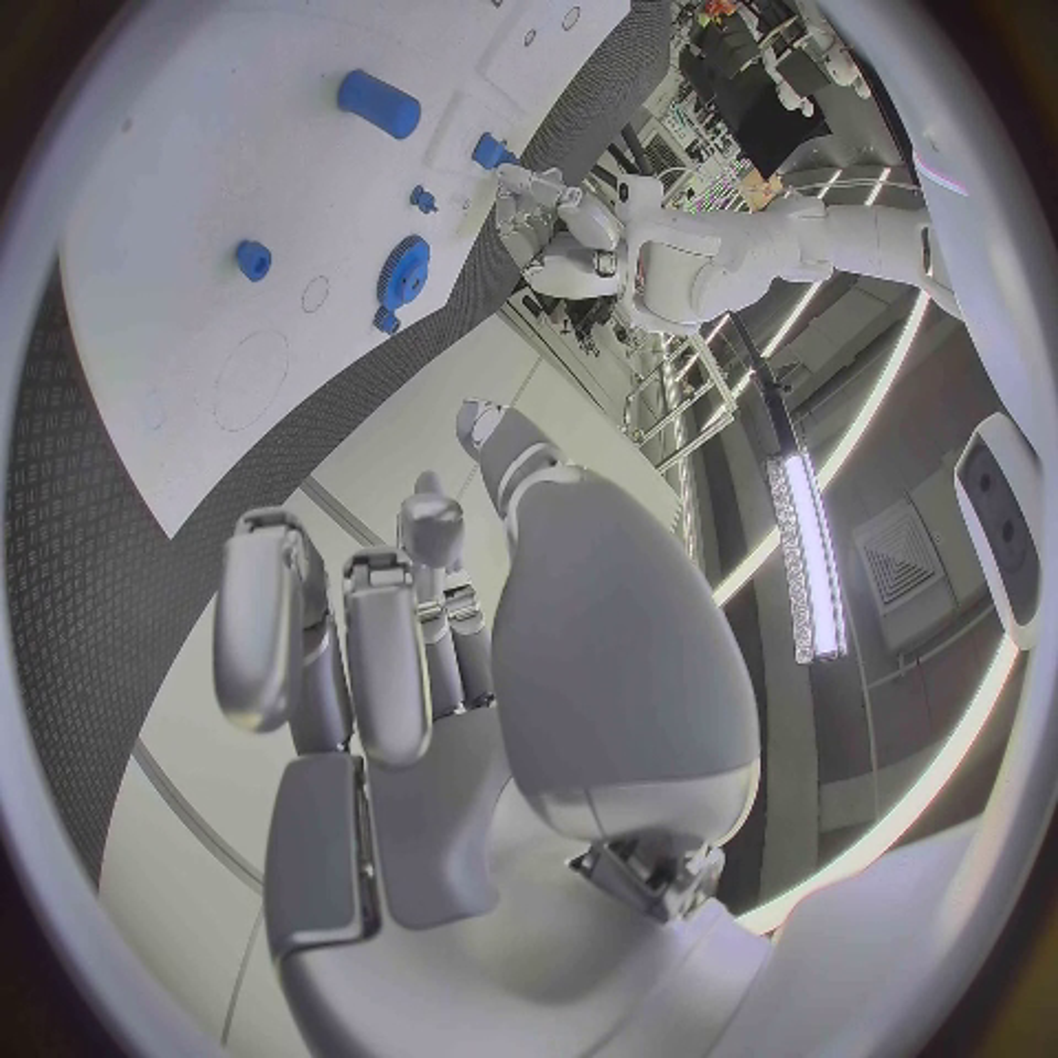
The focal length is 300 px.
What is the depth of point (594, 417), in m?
1.333
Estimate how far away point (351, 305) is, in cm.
20.2
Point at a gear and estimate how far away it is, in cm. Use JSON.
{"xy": [404, 267], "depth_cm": 21.4}
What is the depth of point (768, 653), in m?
1.753
